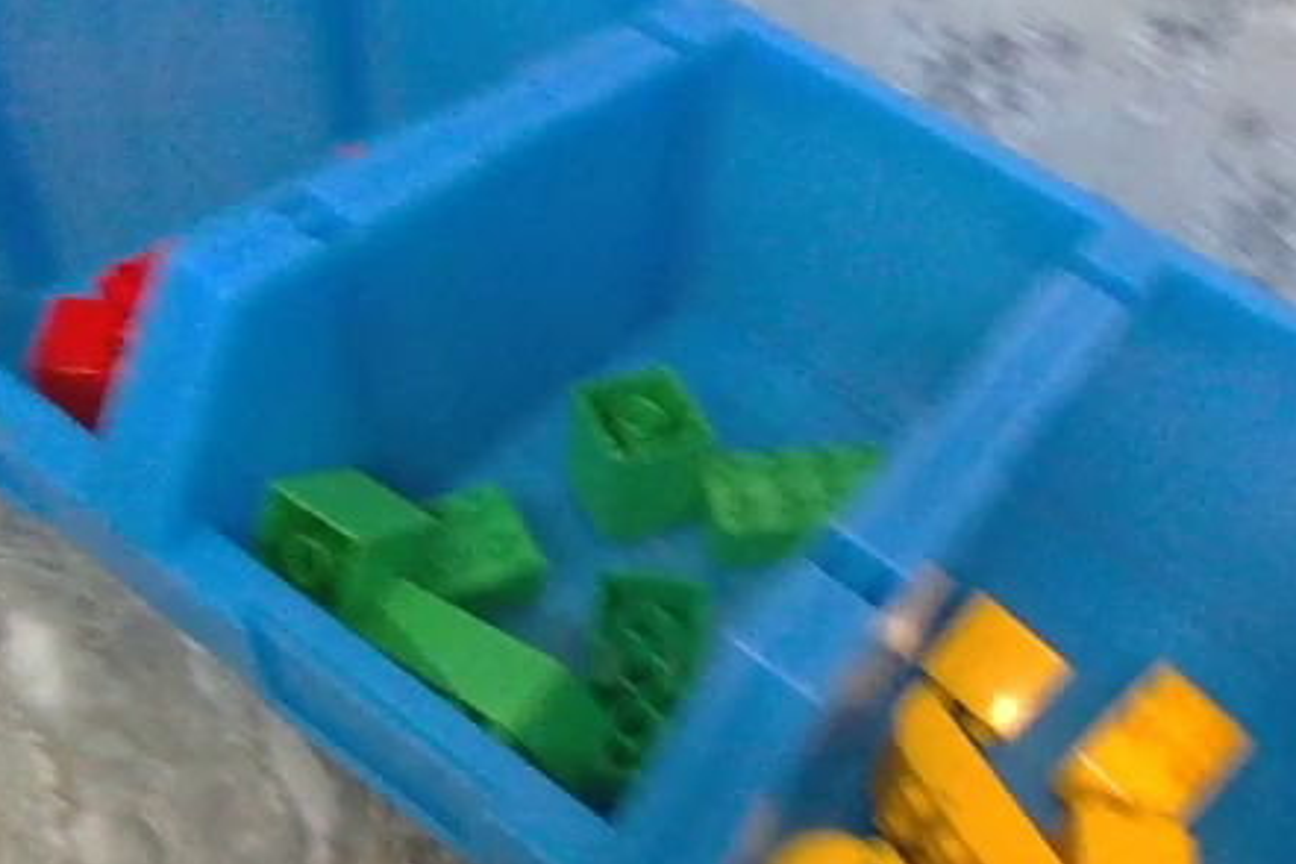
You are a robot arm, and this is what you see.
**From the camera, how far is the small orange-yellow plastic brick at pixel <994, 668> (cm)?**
roughly 33.6 cm

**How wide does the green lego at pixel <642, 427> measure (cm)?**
roughly 4.5 cm

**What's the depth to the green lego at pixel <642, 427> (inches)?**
roughly 13.6 in

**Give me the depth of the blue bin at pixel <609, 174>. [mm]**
roughly 343 mm

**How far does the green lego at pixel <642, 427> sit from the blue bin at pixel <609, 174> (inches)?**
roughly 3.0 in

